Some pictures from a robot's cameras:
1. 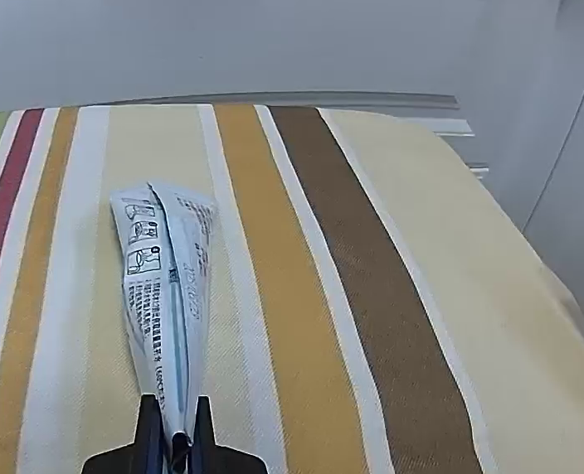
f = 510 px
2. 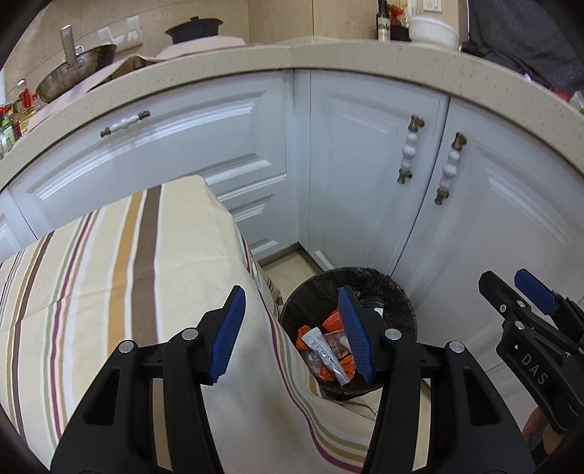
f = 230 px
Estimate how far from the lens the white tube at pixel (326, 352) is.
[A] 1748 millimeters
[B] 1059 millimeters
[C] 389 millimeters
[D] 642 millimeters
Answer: [C] 389 millimeters
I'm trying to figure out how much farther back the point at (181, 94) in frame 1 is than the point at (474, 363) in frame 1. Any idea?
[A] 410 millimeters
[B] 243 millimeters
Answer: [B] 243 millimeters
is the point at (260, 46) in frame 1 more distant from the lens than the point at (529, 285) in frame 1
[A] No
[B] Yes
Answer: [B] Yes
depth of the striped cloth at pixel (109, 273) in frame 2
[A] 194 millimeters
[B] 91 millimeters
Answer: [A] 194 millimeters
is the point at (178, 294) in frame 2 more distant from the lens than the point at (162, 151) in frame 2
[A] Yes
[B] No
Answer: [B] No
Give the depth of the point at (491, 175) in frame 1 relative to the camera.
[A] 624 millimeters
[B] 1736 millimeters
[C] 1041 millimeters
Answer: [A] 624 millimeters
